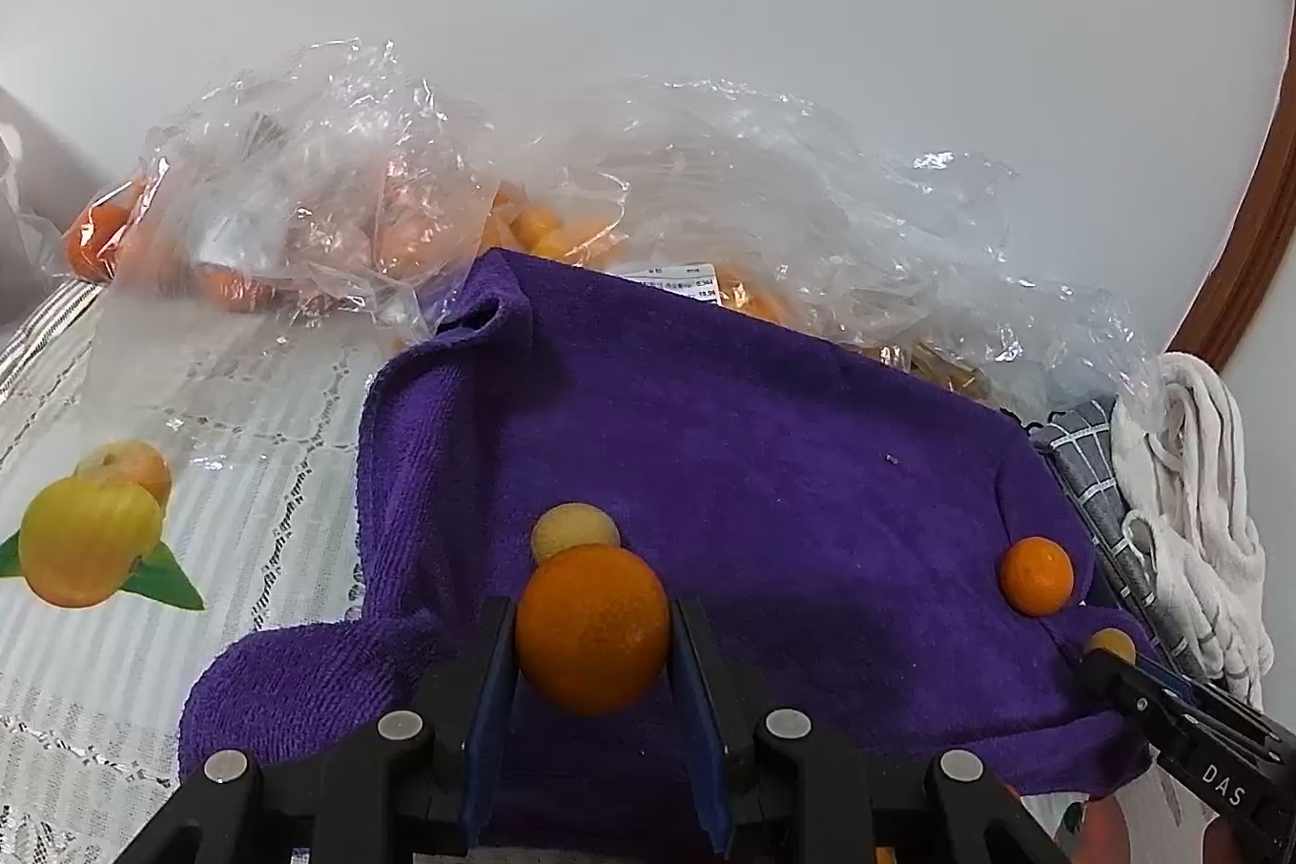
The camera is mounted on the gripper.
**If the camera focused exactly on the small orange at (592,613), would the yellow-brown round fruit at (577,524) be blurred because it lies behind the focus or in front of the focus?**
Behind the focus.

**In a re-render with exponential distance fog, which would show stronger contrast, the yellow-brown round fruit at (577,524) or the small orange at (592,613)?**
The small orange.

